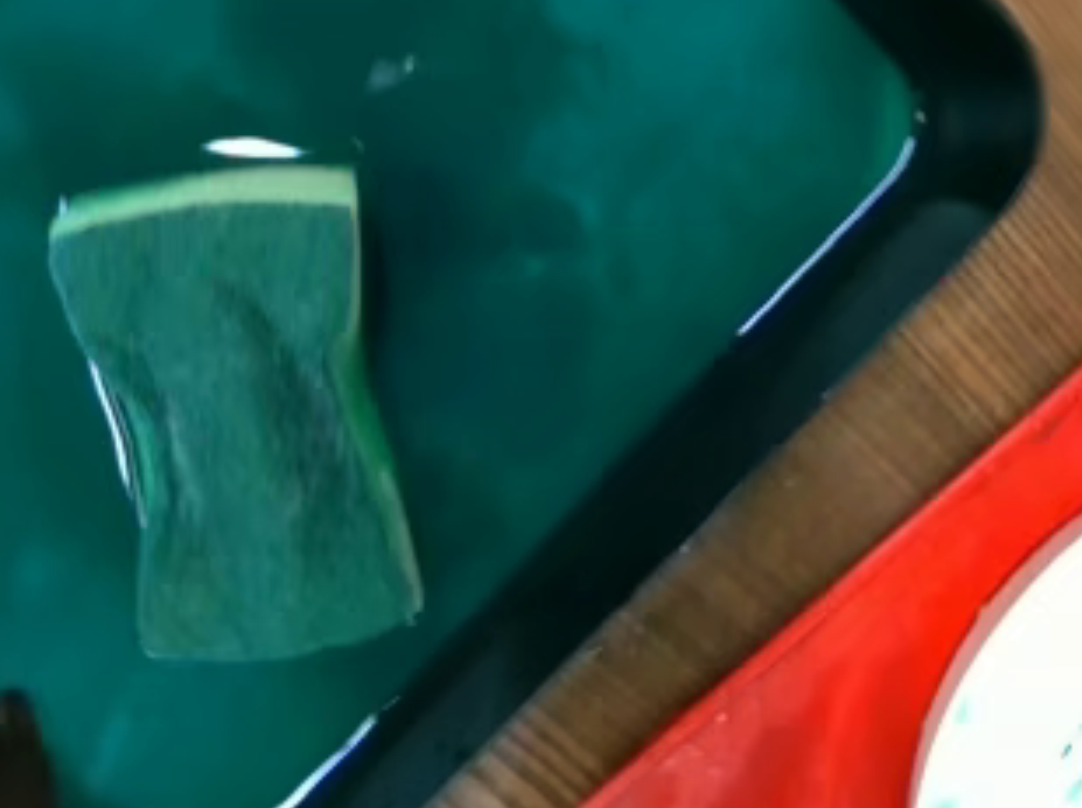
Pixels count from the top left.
Query: Measure the width of the sponge from the image.
Result: I'd estimate 4.7 cm.
Query: Estimate the actual length of the sponge.
Result: My estimate is 9.6 cm.
